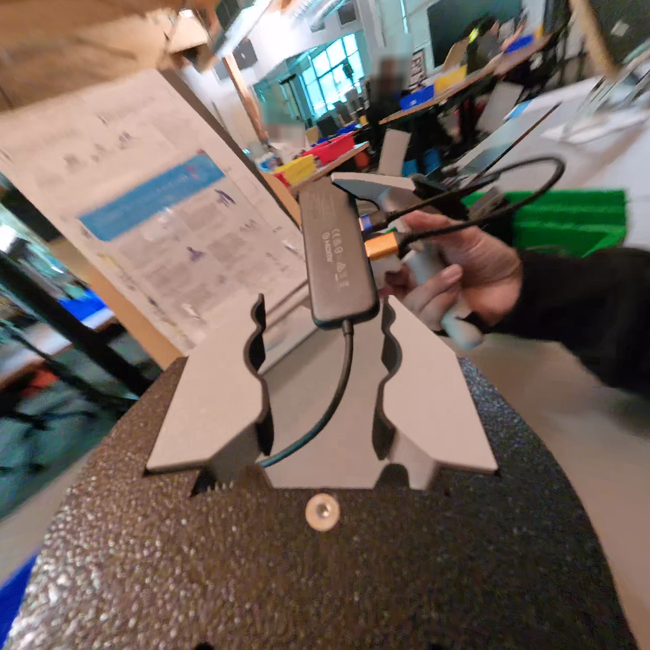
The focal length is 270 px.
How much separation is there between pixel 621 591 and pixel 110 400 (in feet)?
7.036

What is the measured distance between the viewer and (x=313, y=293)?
15.3 centimetres

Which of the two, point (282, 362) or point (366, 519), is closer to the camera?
point (366, 519)

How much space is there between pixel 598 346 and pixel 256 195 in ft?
1.591

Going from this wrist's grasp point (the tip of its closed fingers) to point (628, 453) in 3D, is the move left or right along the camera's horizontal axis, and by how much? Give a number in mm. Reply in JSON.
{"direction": "right", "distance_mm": 262}

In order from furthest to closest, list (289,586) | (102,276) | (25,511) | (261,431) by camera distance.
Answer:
(25,511), (102,276), (261,431), (289,586)

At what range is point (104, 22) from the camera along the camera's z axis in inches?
144.97

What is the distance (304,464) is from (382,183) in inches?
12.55

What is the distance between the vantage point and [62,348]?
1248 mm

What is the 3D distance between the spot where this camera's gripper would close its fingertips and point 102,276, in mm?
386

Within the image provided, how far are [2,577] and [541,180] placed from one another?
1.254 metres

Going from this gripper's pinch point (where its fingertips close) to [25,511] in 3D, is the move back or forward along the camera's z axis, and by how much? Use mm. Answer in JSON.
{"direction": "forward", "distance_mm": 316}

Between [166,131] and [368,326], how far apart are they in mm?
465

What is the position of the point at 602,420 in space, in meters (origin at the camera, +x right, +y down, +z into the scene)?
(0.264, 0.091, 0.260)

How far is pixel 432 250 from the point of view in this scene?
0.721 feet

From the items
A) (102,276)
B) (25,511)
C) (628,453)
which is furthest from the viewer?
(25,511)

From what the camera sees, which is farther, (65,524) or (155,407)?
(155,407)

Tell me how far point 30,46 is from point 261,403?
6.088 meters

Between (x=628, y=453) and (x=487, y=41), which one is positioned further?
(x=487, y=41)

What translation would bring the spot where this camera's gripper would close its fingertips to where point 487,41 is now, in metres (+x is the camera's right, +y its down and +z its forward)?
(1.976, -3.441, 3.166)

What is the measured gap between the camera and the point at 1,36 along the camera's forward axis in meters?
3.221

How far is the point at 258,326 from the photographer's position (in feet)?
0.350

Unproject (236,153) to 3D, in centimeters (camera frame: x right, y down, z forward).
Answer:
(-15.3, -29.6, 47.1)

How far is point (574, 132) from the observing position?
0.818 m

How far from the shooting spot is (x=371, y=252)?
169 mm

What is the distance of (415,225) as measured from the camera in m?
0.196

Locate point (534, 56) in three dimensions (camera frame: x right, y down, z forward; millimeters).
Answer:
(2643, -3382, 3437)
